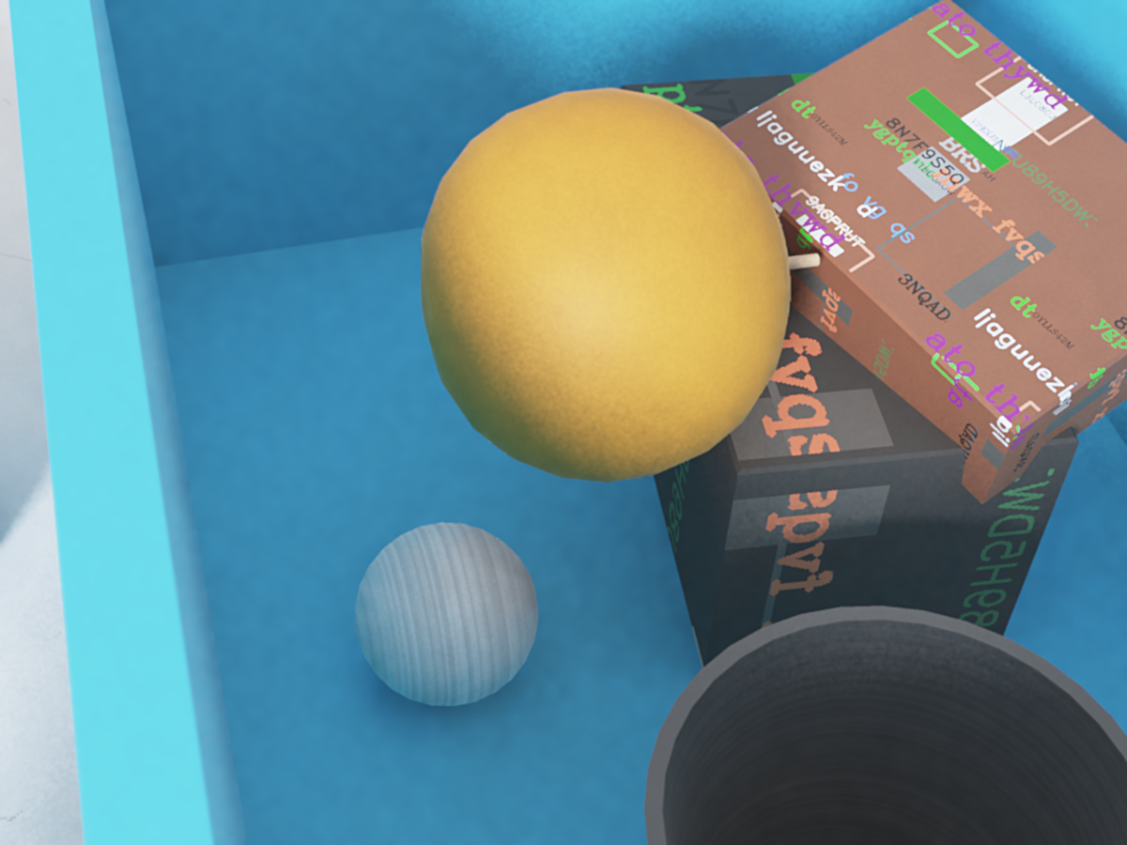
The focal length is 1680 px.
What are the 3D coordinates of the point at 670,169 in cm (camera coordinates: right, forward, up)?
(1.9, 29.5, 4.4)

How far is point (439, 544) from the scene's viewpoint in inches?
13.99

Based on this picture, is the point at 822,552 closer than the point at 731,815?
No

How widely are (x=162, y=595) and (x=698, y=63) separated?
0.32 metres

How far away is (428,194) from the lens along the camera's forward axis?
475 millimetres

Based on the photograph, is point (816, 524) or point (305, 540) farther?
point (305, 540)

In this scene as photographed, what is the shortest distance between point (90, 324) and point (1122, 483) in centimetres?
29.4

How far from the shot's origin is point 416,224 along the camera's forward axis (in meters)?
0.48

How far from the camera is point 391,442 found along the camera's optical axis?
0.43 meters

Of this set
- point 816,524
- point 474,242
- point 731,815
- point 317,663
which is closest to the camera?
point 474,242

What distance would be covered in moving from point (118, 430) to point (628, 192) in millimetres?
117

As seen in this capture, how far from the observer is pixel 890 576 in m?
0.36

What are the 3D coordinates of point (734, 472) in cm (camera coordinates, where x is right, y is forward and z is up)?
(3.4, 33.1, -1.0)

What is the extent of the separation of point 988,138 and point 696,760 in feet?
0.49

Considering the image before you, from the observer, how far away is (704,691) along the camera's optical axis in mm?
288

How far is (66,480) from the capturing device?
197 mm

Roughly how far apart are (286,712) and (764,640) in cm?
12.5

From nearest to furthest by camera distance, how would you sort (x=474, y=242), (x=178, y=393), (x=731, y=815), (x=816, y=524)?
(x=474, y=242), (x=731, y=815), (x=816, y=524), (x=178, y=393)

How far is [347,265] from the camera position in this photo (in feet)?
1.55

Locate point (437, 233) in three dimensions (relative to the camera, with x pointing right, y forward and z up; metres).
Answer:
(-0.023, 0.309, 0.035)

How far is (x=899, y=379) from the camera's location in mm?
341

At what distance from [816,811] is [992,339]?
99 mm

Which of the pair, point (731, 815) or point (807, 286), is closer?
point (731, 815)
